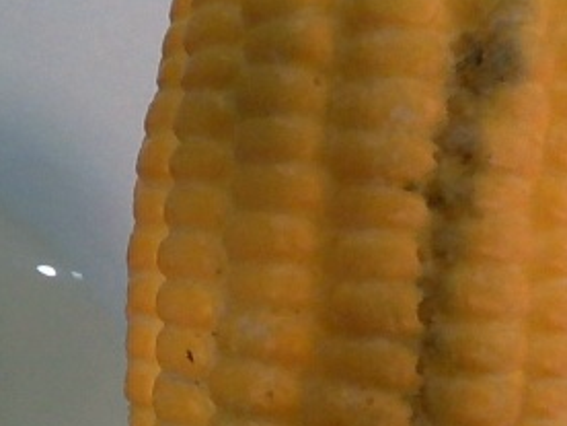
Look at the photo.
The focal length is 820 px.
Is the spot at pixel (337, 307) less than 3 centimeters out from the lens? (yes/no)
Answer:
no
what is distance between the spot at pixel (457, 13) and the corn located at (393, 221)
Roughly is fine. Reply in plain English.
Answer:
As the crow flies, the spot at pixel (457, 13) to the corn located at (393, 221) is 2 centimeters.
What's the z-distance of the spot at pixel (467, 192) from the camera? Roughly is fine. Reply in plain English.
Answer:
The spot at pixel (467, 192) has a depth from the camera of 7 centimeters.
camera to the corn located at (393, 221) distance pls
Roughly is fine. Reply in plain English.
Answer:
The corn located at (393, 221) is at a depth of 7 centimeters.
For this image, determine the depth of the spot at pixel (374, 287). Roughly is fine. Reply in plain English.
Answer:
The distance from the camera to the spot at pixel (374, 287) is 7 centimeters.
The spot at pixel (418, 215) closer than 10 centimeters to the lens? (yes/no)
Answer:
yes
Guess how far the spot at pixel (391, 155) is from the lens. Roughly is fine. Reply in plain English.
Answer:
The distance from the camera to the spot at pixel (391, 155) is 7 centimeters.
